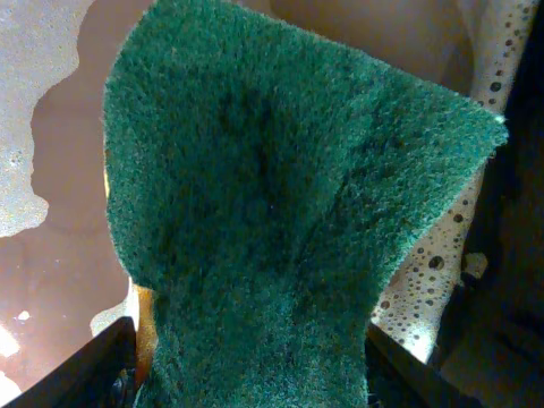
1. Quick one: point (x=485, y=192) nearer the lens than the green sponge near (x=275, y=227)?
No
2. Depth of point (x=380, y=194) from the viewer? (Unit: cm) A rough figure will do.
8 cm
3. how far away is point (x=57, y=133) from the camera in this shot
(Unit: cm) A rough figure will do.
9 cm
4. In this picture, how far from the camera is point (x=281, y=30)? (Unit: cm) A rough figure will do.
8 cm
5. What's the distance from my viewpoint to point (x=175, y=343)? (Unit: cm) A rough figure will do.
8 cm
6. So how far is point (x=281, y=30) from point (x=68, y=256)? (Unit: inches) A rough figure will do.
3 in
